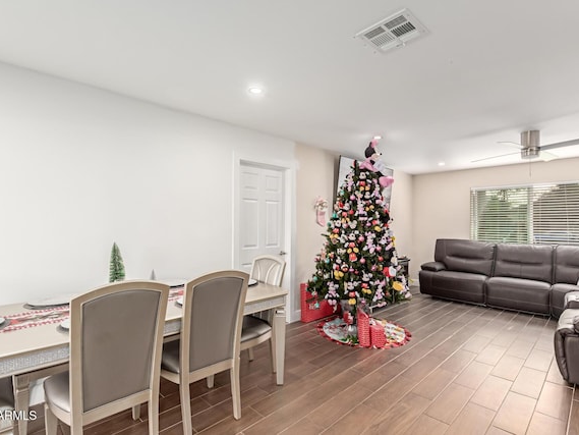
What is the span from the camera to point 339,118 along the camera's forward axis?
11.1 ft

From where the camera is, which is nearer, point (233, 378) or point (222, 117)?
point (233, 378)

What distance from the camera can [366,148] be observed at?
14.0 feet

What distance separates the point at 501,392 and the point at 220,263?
9.20 feet

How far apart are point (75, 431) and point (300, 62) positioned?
2.48m

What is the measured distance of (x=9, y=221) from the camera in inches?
89.4

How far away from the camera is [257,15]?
1.72 metres

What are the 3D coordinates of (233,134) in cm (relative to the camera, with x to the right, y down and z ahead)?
(-64, -95, 363)

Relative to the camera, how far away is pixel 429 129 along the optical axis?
3.75 meters

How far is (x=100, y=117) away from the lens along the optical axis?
269 cm

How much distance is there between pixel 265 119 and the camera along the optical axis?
3442 mm

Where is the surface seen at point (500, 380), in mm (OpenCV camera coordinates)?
(1833, 1417, 2752)

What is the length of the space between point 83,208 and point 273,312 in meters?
1.78

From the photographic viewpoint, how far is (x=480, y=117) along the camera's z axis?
3.30m

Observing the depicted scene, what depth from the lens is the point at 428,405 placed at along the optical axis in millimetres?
2362

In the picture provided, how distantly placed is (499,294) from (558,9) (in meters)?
4.45

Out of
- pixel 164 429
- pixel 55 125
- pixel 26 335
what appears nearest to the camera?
pixel 26 335

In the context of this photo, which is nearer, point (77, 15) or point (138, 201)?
point (77, 15)

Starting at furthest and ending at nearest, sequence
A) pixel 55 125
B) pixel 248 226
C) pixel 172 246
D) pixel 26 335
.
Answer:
pixel 248 226 > pixel 172 246 > pixel 55 125 > pixel 26 335

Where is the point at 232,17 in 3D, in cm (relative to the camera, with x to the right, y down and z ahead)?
(-31, -110, 174)

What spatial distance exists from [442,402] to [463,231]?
4.72 metres

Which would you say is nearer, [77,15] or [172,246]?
[77,15]

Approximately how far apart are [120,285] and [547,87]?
133 inches
